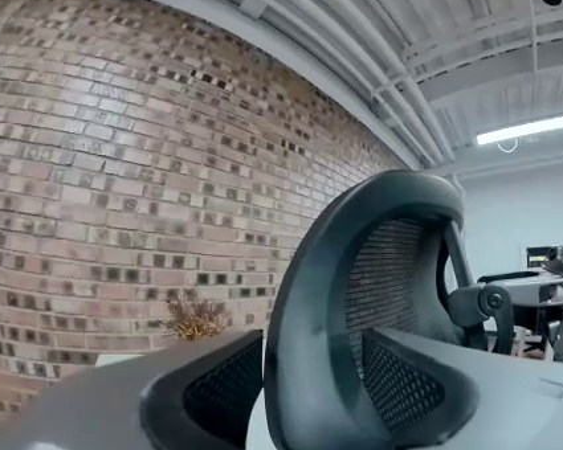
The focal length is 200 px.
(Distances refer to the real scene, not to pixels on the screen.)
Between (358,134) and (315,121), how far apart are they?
20.39 inches

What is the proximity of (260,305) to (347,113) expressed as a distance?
157.1 cm

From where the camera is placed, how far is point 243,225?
2.935ft

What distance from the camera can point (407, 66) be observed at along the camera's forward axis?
1.170 m

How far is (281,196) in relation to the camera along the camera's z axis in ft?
3.377

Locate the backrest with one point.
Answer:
(345, 298)

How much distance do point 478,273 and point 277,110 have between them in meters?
3.270

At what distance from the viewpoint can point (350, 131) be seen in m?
1.478

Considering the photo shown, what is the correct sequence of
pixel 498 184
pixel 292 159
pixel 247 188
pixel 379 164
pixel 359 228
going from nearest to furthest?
pixel 359 228 < pixel 247 188 < pixel 292 159 < pixel 379 164 < pixel 498 184

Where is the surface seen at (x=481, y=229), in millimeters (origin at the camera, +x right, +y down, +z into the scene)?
(2890, 25, 2046)

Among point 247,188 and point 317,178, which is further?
point 317,178

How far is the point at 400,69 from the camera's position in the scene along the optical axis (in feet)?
3.656

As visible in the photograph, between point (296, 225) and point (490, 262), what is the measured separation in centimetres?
302.0

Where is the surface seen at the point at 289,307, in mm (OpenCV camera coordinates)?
(3, 42, 98)

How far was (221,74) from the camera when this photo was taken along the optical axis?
0.898 meters

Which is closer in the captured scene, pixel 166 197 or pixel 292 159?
pixel 166 197

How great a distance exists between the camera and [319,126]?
126.6 centimetres

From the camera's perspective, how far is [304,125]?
1.183 m
